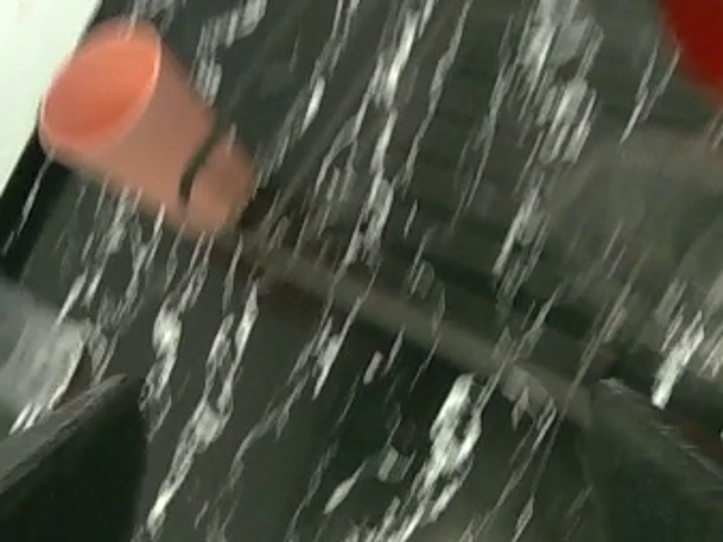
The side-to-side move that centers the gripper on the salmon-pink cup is one hundred twenty-eight millimetres left.
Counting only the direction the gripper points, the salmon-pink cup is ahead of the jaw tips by two hundred ninety-one millimetres.
